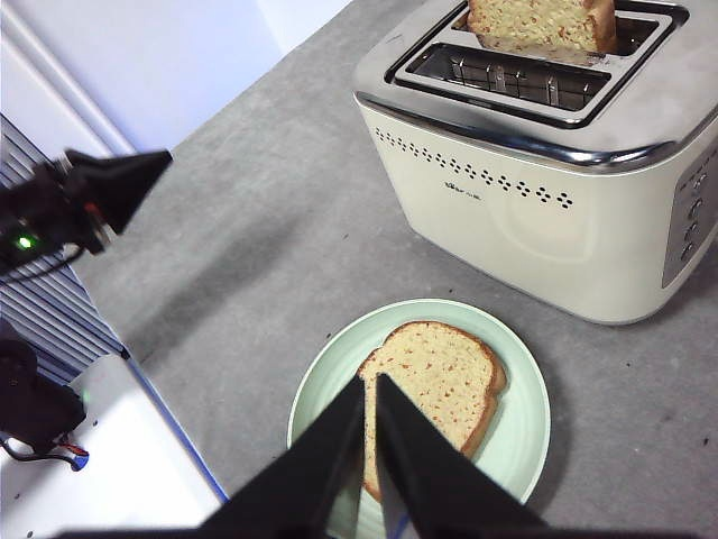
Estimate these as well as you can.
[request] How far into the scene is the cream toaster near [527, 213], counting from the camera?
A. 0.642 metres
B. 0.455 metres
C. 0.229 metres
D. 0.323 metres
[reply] D.
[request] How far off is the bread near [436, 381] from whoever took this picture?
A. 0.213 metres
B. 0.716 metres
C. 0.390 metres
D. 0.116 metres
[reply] C.
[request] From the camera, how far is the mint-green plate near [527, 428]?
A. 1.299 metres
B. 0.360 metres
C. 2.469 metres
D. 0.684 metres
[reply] B.
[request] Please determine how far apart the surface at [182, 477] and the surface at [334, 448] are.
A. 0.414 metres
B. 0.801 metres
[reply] A.
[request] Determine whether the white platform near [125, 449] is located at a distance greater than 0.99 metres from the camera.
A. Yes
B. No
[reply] B.
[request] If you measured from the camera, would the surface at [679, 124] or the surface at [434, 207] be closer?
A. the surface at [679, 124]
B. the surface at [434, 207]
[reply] A.
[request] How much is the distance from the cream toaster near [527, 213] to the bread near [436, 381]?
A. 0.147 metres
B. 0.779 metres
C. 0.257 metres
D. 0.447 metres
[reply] A.
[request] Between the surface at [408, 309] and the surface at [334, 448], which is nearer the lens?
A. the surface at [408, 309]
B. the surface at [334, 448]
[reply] B.
